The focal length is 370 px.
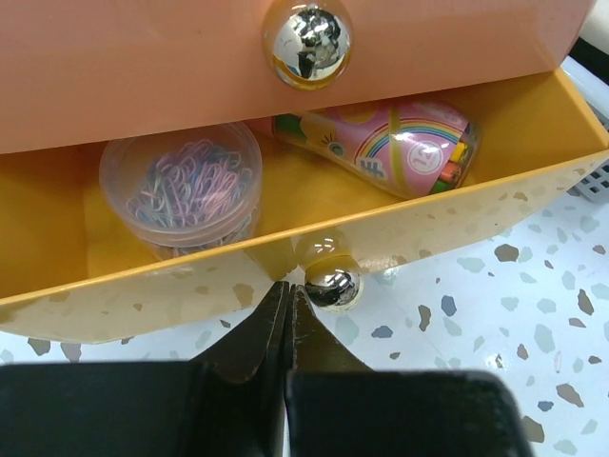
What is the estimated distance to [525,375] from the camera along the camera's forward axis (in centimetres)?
27.0

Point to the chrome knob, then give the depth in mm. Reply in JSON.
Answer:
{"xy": [333, 284], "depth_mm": 129}

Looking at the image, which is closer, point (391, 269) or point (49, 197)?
point (49, 197)

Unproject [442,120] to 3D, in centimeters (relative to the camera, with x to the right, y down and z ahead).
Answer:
(5.7, -4.7, 15.8)

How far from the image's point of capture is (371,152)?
164 millimetres

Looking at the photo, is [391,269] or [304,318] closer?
[304,318]

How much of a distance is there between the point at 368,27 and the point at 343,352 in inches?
3.26

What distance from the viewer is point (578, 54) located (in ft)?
0.813

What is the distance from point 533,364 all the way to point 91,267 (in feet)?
0.981

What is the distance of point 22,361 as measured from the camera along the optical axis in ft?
0.808

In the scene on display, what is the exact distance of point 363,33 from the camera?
0.325ft

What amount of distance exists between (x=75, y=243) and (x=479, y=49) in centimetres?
18.2

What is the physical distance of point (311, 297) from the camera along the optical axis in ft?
0.431

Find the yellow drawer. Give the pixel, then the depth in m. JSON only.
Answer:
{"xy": [476, 196], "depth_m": 0.124}

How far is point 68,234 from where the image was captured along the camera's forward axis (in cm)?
16.5

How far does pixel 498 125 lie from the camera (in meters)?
0.174

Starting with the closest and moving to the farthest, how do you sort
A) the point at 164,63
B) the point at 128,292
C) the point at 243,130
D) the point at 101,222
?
the point at 164,63, the point at 128,292, the point at 243,130, the point at 101,222

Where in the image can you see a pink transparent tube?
(400,143)

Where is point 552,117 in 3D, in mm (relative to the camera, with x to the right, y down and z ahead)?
(98, -46, 148)

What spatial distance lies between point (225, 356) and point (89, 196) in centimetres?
14.9
